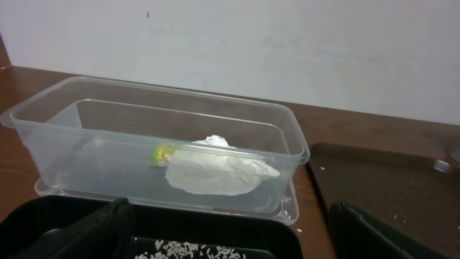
**Question:** sideways + vertical offset from gripper axis to the black tray at [261, 238]
**Answer:** Right 3.2 centimetres, down 14.0 centimetres

**Question:** How far does the hand have to reach forward to get level with the black tray at [261, 238]?
**Answer:** 10.1 centimetres

**Question:** How big is the sideways gap from the hand to the brown tray at [392, 183], and which way?
**Answer:** Right 26.6 centimetres

**Question:** How far must I push the gripper forward so the fingertips line up with the brown tray at [392, 183]?
**Answer:** 23.6 centimetres

